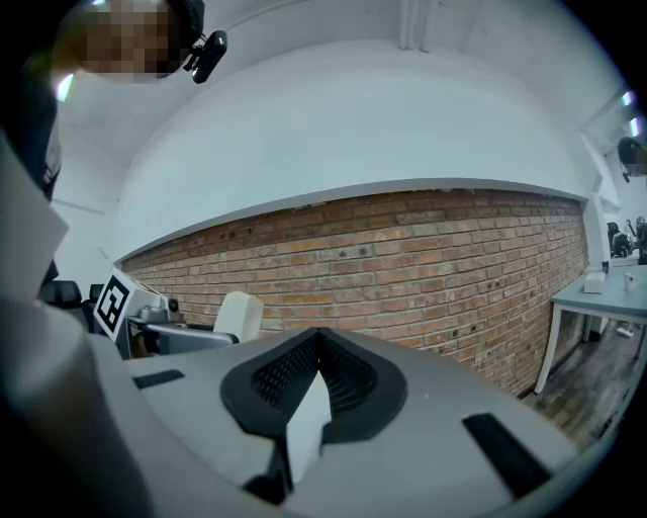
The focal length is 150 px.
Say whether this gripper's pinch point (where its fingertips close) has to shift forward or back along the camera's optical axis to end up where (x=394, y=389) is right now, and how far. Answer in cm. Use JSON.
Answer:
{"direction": "back", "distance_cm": 6.6}

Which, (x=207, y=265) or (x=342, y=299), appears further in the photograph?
(x=207, y=265)

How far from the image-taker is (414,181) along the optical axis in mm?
489

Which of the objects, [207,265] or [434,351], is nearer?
[434,351]

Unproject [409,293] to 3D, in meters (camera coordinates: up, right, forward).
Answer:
(-0.158, 0.358, 0.570)

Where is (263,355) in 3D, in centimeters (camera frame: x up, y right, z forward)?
(-4.7, -2.8, 6.1)

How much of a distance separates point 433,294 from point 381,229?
0.357 meters

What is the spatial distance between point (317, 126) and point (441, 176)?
21.64 inches

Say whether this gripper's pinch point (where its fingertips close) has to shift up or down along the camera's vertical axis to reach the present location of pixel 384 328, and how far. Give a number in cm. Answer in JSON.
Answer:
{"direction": "down", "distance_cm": 25.0}

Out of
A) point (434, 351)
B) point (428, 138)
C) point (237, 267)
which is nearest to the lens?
point (428, 138)

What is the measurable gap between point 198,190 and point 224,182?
8.18 inches

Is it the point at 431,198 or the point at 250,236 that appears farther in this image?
the point at 250,236

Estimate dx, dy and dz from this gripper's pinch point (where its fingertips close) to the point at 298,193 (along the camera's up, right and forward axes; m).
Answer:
(0.284, -0.083, 0.438)

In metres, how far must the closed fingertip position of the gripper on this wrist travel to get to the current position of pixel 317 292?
0.544

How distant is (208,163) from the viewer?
2.184ft

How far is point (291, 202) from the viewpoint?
1.961 ft

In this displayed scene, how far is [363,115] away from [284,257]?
73.8cm

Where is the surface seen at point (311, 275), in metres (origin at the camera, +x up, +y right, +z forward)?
(-0.087, -0.048, 0.652)

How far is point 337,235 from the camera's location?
0.647 m

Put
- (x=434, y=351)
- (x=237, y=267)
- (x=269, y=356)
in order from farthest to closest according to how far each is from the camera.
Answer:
(x=237, y=267), (x=434, y=351), (x=269, y=356)

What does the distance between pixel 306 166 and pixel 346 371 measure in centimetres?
63.5

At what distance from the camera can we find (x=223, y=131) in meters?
0.676

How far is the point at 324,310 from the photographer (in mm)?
628

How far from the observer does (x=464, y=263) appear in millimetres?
531

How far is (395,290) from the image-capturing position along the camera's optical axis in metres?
0.582

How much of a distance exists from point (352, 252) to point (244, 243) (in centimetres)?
53.8

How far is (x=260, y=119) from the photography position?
62.6 centimetres
